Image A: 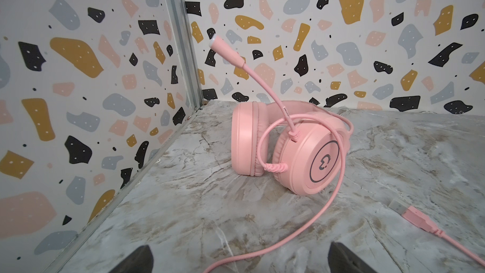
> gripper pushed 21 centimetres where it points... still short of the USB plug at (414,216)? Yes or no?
no
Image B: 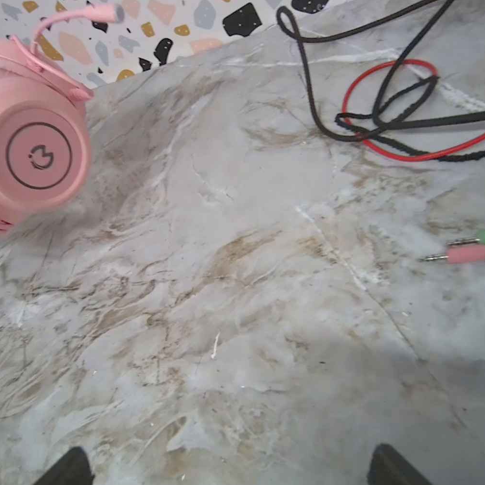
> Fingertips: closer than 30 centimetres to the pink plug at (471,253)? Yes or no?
yes
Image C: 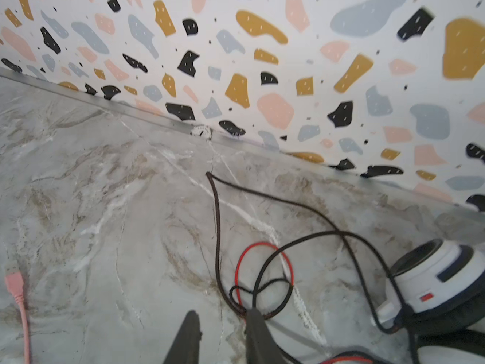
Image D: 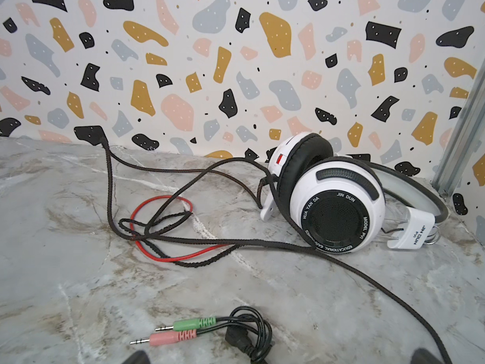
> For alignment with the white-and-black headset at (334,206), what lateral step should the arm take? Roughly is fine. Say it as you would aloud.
right by five centimetres
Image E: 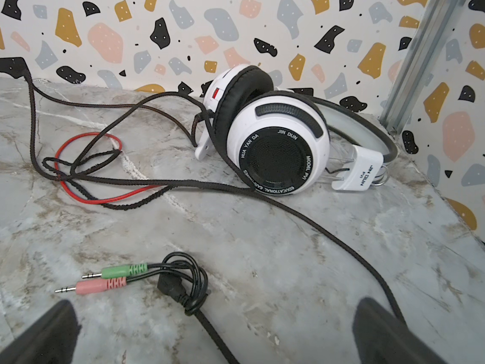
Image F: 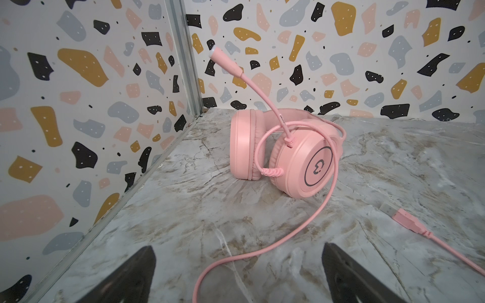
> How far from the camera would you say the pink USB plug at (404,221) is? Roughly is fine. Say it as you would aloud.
twenty centimetres
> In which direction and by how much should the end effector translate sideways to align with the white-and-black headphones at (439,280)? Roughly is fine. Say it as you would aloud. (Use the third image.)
right by twenty centimetres
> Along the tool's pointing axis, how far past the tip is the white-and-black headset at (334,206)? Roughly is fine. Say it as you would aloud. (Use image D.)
seventeen centimetres
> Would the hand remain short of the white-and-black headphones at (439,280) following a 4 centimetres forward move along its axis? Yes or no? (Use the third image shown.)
yes
